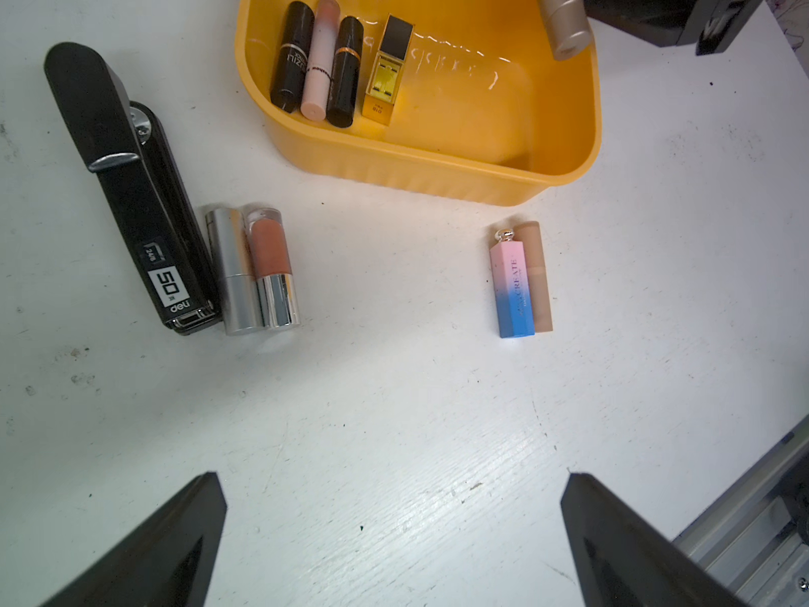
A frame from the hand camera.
In this gripper-camera view, which is farther from the fingertips: the black stapler or the silver lipstick at (235, 272)?
the black stapler

Farther from the gripper's fingertips: the pink-and-blue lipstick at (511, 289) or the black-and-gold square lipstick at (385, 72)?
the black-and-gold square lipstick

Determine which of the tan lipstick at (541, 278) and the pale pink lipstick at (319, 61) is farther from the gripper's fingertips and name it.
the pale pink lipstick

Which horizontal direction does the pink-and-blue lipstick at (511, 289) take toward the black lipstick at (290, 53) in this image, right or left?
left

To get to the black lipstick at (290, 53), does the black stapler need to travel up or down in the frame?
up

